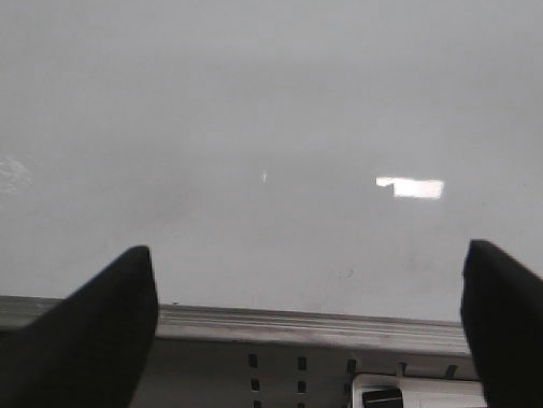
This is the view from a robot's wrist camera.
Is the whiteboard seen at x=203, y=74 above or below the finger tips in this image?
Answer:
above
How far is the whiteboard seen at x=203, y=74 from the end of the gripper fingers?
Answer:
~0.214m
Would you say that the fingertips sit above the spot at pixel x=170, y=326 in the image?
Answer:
yes
